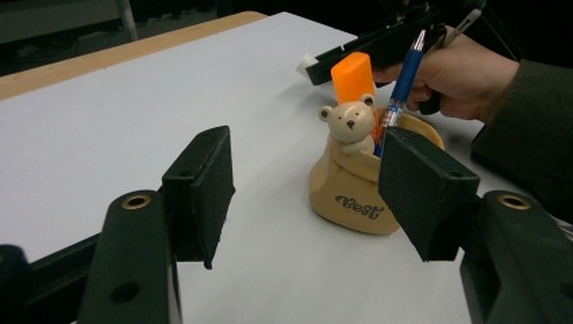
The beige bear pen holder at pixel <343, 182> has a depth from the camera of 204 millimetres.
